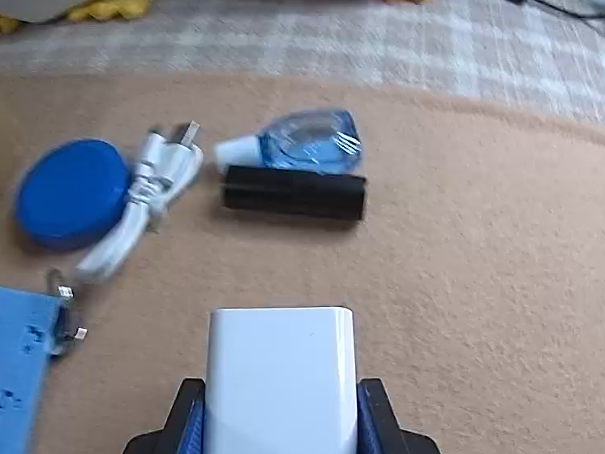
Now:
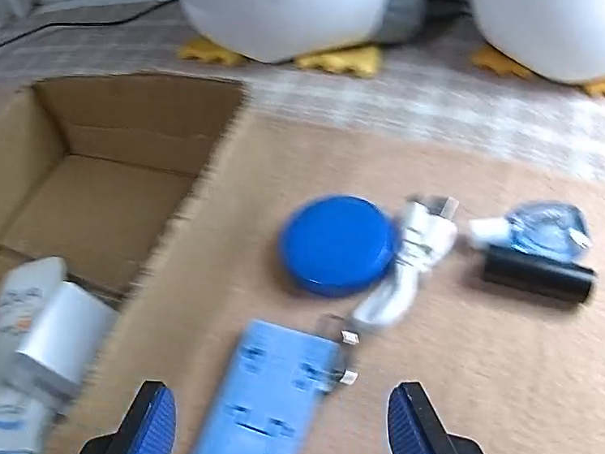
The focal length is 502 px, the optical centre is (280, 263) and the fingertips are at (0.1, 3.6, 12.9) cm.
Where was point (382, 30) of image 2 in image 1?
out of view
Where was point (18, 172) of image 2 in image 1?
out of view
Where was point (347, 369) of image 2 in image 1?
[80, 326]
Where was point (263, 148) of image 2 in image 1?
[6, 105]
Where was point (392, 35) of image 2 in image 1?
out of view
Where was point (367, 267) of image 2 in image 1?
[99, 212]
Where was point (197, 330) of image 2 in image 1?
out of view
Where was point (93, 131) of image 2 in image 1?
out of view
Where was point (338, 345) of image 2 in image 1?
[63, 301]
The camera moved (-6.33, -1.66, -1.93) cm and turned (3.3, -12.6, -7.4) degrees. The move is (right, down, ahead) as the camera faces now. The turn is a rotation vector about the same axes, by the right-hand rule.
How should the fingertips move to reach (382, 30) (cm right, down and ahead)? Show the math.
Match in image 1: out of view, so can't triangulate
Depth by eye ≈ 29.5 cm
Right of the camera ≈ 6.6 cm
Down from the camera ≈ -15.1 cm
Offset = (right, down, depth) − fingertips = (6.6, -15.1, 29.5) − (0.1, 3.6, 12.9) = (6.5, -18.7, 16.6) cm
Would closing now pinch that exact spot? no
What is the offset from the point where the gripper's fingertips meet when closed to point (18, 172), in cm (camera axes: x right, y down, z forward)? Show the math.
Match in image 1: out of view, so can't triangulate
Depth by eye ≈ 27.8 cm
Right of the camera ≈ -16.3 cm
Down from the camera ≈ -5.7 cm
Offset = (right, down, depth) − fingertips = (-16.3, -5.7, 27.8) − (0.1, 3.6, 12.9) = (-16.4, -9.3, 14.9) cm
Would closing now pinch that exact spot? no
